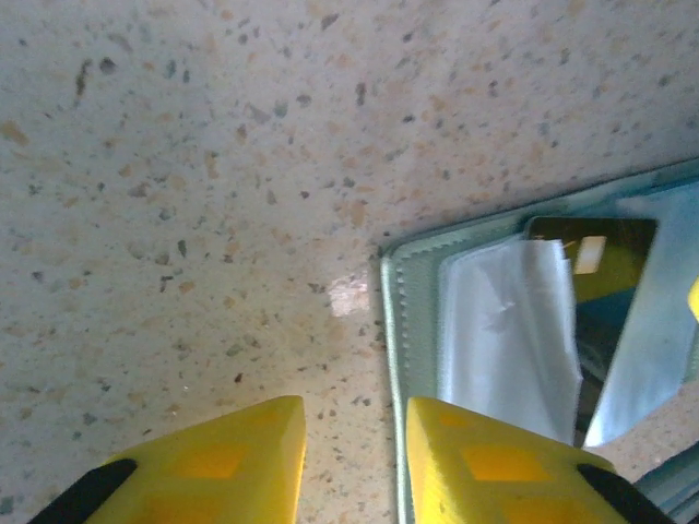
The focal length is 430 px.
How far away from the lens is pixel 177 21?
6.7 centimetres

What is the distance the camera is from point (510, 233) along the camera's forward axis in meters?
0.116

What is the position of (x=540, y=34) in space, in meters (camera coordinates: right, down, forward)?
(0.046, -0.054, 0.101)

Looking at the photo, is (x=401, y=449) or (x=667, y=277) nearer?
(x=401, y=449)

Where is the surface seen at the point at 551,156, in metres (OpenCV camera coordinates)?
(0.055, -0.029, 0.115)

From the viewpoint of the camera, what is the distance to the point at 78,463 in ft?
0.270

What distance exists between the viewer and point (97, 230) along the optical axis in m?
0.071

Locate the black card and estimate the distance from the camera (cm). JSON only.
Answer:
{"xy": [595, 257], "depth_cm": 12.3}

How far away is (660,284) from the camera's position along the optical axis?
0.487 feet

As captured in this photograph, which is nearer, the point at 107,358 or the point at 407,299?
the point at 107,358

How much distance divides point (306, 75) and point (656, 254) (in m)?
0.131

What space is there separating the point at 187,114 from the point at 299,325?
0.161ft

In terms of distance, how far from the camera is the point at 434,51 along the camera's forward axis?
0.090 meters

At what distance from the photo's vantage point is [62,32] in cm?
6.1

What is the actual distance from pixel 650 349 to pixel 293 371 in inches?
5.59

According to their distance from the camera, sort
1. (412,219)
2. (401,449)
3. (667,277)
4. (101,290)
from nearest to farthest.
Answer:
(101,290), (412,219), (401,449), (667,277)

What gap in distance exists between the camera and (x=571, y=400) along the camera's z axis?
140 millimetres
